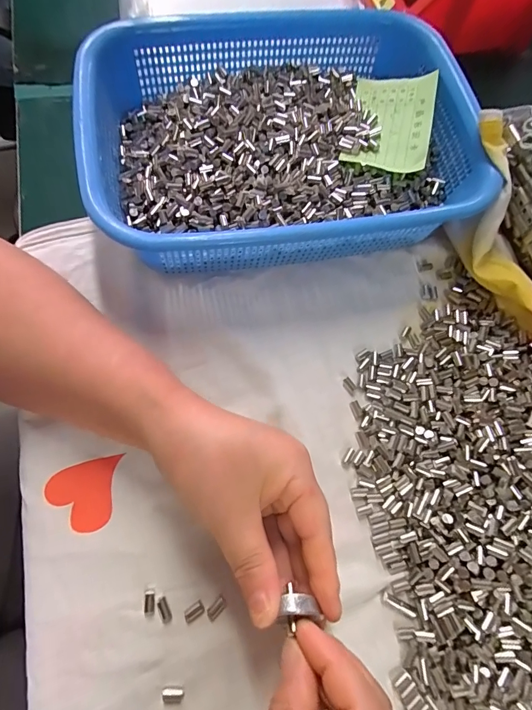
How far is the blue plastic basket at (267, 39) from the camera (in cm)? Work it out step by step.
Edge pixels: (74, 155), (478, 121)
True span ≈ 31.8 cm
Span in pixels = sqrt((478 - 74)^2 + (155 - 121)^2) = 405 px
Focal length ≈ 400 px
Distance from the camera = focal length * true span / span in pixels = 400 * 31.8 / 405 = 31.4 cm
